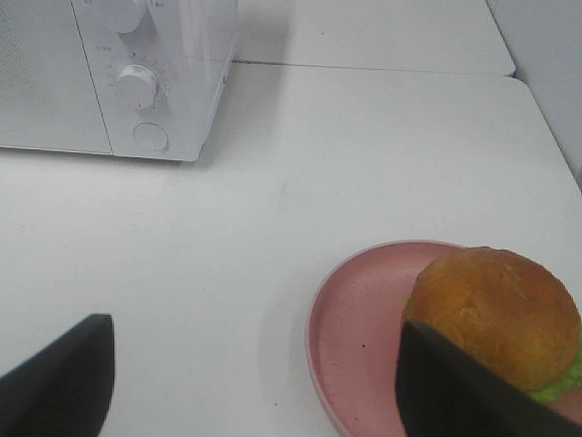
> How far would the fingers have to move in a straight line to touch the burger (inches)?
8.8
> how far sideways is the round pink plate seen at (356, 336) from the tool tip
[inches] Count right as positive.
+3.1
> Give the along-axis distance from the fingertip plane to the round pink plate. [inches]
9.2
